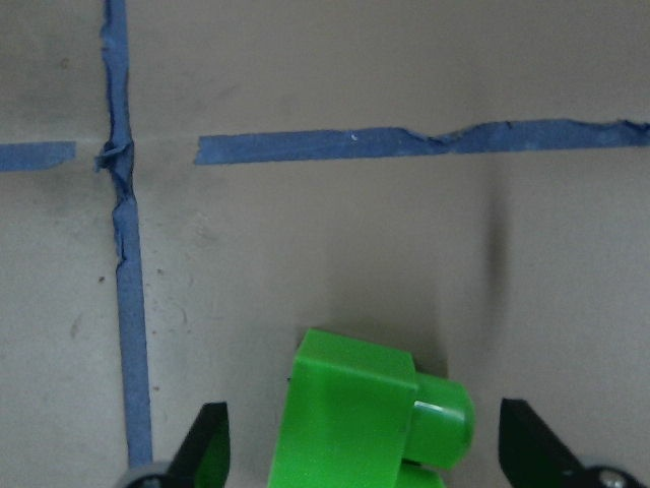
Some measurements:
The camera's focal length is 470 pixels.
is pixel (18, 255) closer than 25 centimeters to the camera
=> Yes.
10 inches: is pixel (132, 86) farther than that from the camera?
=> No.
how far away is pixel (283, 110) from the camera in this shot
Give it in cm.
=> Around 16.5 centimeters.
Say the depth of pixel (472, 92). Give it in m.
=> Around 0.159 meters.
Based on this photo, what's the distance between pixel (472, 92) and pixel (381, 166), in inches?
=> Around 1.5 inches.
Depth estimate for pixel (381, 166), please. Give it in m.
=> Around 0.164 meters.
